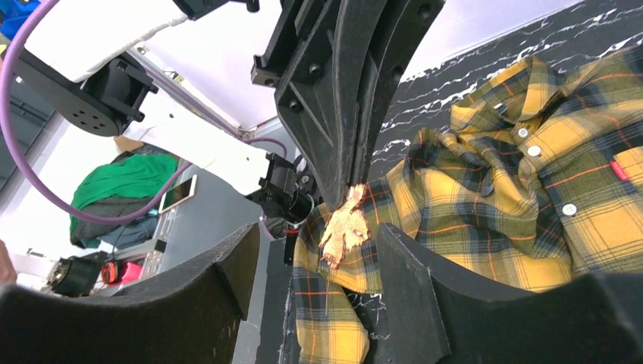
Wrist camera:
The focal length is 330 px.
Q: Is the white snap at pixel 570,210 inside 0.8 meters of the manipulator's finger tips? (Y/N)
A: Y
